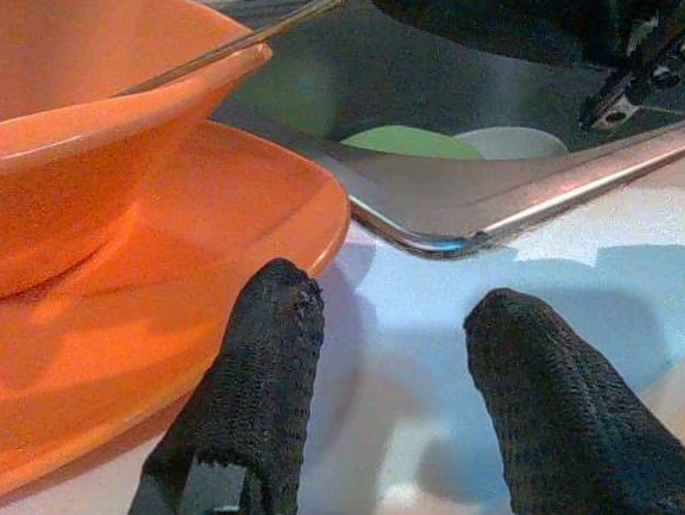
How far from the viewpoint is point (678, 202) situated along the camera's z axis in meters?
0.24

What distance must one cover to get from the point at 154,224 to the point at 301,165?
55 millimetres

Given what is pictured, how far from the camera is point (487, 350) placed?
9.5 cm

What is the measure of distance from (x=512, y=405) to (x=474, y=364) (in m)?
0.02

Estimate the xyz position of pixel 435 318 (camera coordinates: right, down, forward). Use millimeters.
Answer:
(29, 19, 177)

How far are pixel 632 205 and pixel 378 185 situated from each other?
0.359 ft

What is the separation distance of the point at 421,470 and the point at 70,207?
0.10 metres

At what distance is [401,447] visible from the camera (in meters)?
0.14

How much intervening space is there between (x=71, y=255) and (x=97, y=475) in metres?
0.06

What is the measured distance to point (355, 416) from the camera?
14.4cm

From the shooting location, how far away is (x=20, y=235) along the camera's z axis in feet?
0.38

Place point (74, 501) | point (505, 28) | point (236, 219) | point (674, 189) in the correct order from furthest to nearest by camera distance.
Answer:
point (674, 189) → point (236, 219) → point (505, 28) → point (74, 501)

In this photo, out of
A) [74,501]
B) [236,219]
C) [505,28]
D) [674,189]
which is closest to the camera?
[74,501]

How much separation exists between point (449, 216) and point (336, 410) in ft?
0.32

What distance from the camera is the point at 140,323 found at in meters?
0.15

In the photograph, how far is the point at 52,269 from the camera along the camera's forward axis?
0.15 meters

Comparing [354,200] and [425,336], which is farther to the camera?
[354,200]

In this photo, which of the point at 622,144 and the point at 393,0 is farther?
the point at 622,144

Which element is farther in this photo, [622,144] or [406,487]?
[622,144]

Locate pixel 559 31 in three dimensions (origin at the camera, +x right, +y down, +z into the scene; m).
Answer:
(0.061, -0.063, 0.160)

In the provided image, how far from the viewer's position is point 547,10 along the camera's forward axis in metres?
0.16

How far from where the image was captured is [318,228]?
178 mm

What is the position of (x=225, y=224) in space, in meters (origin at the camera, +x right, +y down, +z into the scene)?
(-0.039, -0.011, 0.191)
